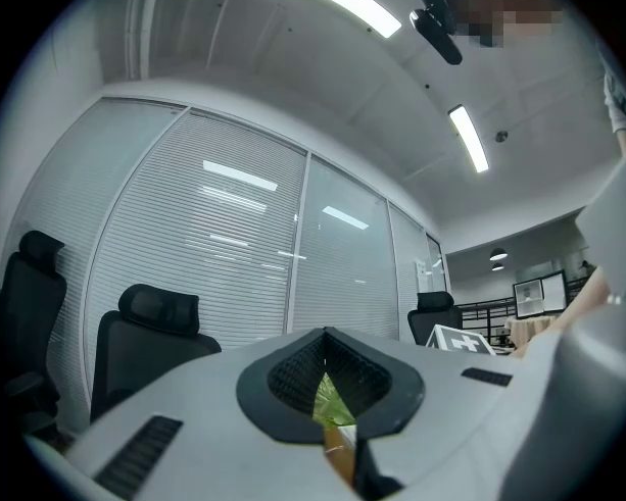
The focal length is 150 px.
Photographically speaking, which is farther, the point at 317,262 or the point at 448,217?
the point at 448,217

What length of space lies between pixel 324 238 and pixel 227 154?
2.892 feet

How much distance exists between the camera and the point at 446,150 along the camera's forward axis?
1.849m

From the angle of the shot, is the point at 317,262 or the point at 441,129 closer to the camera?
the point at 317,262

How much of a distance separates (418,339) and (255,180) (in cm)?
163.1

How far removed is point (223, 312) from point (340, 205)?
44.02 inches

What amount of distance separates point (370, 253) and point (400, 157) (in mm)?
2204

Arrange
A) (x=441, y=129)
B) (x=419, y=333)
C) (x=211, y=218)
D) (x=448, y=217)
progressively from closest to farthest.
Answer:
(x=211, y=218), (x=419, y=333), (x=441, y=129), (x=448, y=217)

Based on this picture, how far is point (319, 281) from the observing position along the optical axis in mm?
962

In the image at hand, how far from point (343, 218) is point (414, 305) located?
1252 millimetres

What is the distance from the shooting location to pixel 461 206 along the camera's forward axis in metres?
2.393

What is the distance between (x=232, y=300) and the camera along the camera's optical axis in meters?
0.697

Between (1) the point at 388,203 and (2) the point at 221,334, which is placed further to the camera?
(1) the point at 388,203

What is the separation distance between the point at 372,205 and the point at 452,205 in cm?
267.9

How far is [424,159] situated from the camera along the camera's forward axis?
215.1cm

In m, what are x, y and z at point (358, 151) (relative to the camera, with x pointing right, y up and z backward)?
(0.590, 1.298, -1.750)

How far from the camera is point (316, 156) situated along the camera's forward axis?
4.113ft

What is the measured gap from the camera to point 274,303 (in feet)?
2.625

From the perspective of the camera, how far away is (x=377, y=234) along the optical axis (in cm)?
141.4

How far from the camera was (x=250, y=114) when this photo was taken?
1026 mm

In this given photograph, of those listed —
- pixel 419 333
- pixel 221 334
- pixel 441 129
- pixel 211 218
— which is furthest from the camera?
pixel 441 129

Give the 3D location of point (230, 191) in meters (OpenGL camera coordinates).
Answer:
(-0.490, 0.347, -0.819)

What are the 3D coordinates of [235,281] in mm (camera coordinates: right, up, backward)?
(-392, -155, -729)
